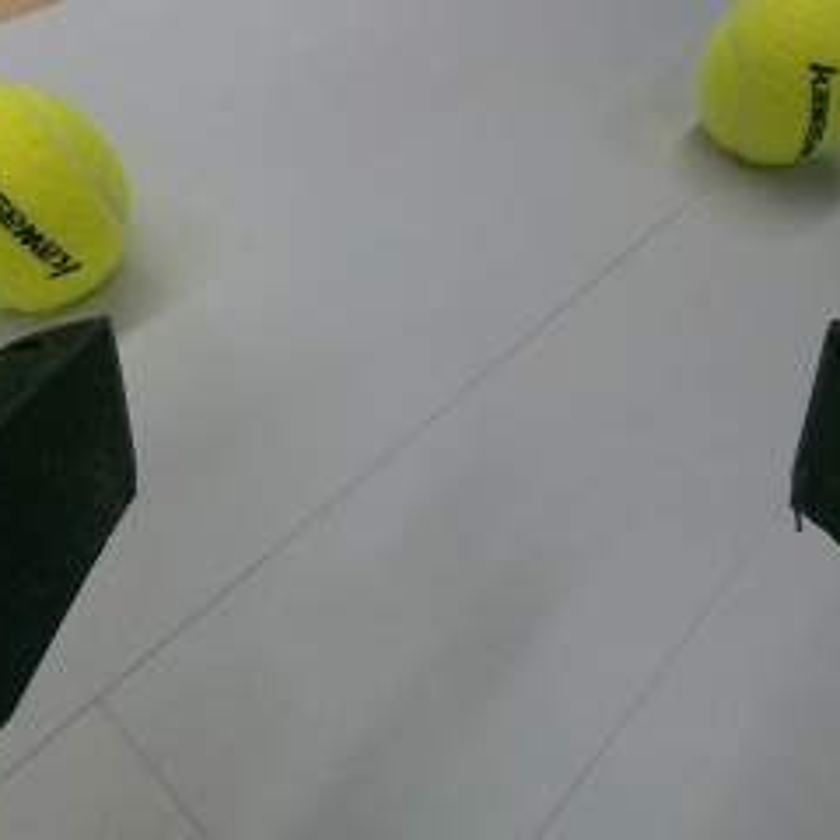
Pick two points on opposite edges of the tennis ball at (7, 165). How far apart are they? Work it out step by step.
True size ≈ 6.1 cm
Edge pixels: (7, 85), (7, 306)
Apparent size = 306 - 85 = 221 px
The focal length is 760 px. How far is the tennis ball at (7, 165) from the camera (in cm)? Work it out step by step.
Distance from the camera = focal length · true size / apparent size = 760 · 6.1 / 221 = 21.0 cm
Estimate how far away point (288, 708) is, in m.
0.176
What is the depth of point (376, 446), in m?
0.221
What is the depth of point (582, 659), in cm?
18.6
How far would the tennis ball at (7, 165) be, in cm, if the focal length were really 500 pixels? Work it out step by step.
Distance from the camera = focal length · true size / apparent size = 500 · 6.1 / 221 = 13.8 cm
